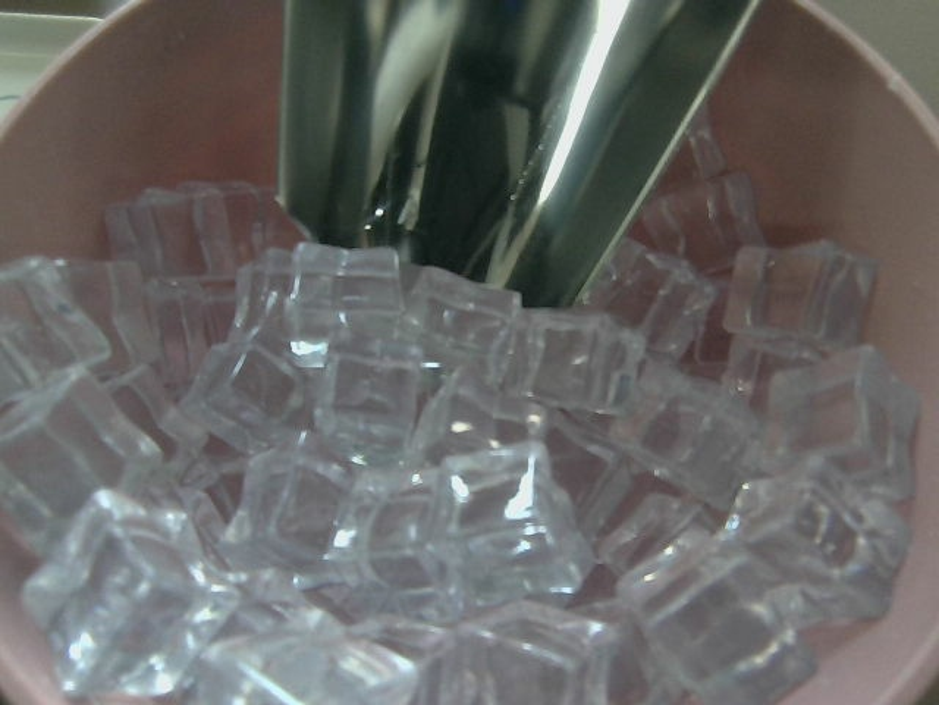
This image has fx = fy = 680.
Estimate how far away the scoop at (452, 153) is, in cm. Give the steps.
Physical span ≈ 8.9 cm
Edge pixels: (279, 153), (669, 153)
Span in the image = 669 - 279 = 390 px
Distance from the camera = focal length × physical span / span in the image = 680 × 8.9 / 390 = 15.5 cm
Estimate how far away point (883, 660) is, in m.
0.113
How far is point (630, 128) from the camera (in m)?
0.139
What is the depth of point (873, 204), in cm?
16.3
